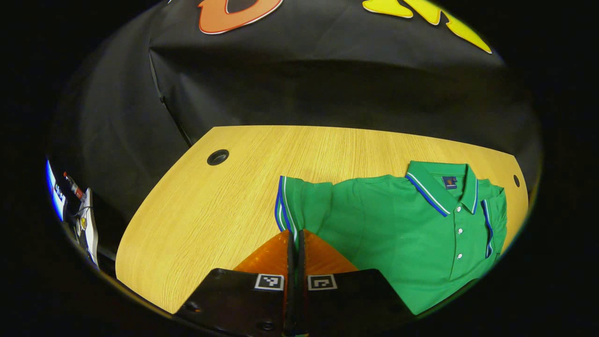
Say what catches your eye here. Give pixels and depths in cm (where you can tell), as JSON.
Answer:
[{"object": "shirt", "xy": [402, 234], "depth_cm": 13.3}, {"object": "wood-grain table", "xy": [224, 196]}]

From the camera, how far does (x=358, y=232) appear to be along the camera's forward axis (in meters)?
0.153

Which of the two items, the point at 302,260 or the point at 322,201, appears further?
the point at 322,201

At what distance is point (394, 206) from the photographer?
6.62 inches

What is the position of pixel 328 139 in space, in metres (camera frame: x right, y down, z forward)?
(0.060, -0.072, 0.293)

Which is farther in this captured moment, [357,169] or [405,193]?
[357,169]

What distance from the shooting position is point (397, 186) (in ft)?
0.622

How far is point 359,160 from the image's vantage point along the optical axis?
9.72 inches

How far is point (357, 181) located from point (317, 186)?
0.062 meters

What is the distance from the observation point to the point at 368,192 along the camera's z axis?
195 mm

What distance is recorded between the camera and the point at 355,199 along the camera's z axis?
19.1 centimetres

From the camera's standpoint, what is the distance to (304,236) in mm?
123

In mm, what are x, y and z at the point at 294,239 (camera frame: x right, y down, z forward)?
(-4, 70, 123)

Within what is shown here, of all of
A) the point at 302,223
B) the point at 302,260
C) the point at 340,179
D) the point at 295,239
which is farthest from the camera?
the point at 340,179

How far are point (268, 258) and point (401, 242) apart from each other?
0.150 metres

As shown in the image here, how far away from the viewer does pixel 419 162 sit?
20.8 centimetres

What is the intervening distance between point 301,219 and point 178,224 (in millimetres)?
215

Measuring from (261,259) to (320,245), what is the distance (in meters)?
0.050
